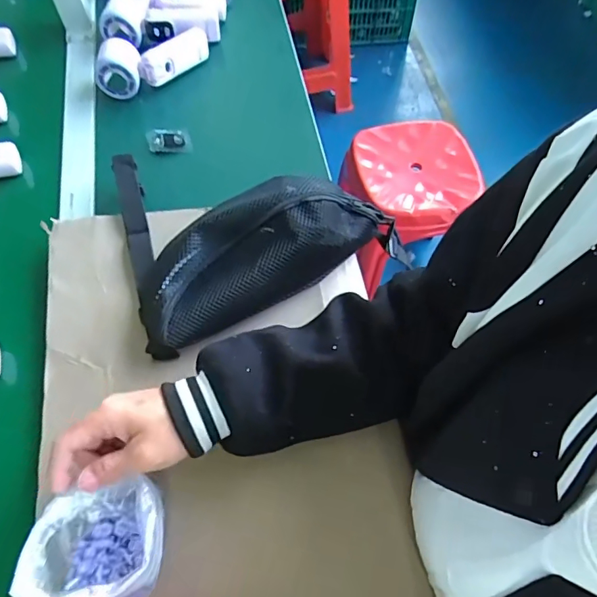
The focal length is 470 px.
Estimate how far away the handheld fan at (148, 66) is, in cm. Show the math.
Endpoints: (94, 72), (209, 57)
Real size ≈ 16.5 cm
Size in pixels = √((209 − 94)² + (72 − 57)²) = 116 px
Depth = focal length × real size ÷ size in pixels = 470 × 16.5 ÷ 116 = 66.9 cm
